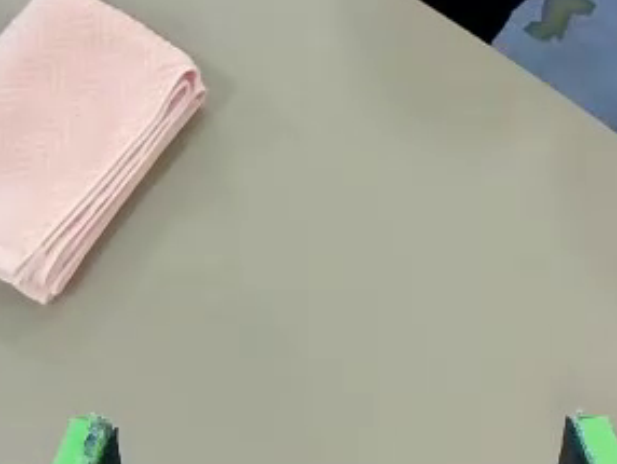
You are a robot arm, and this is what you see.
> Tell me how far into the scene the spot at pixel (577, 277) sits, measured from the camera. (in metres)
About 0.684 m.
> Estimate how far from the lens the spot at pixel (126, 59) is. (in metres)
About 0.658 m.
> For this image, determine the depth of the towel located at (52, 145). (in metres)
About 0.638 m.
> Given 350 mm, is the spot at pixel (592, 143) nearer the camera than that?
No.
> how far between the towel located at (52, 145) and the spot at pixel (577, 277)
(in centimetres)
About 47.9 cm.
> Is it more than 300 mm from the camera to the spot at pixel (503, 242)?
Yes.
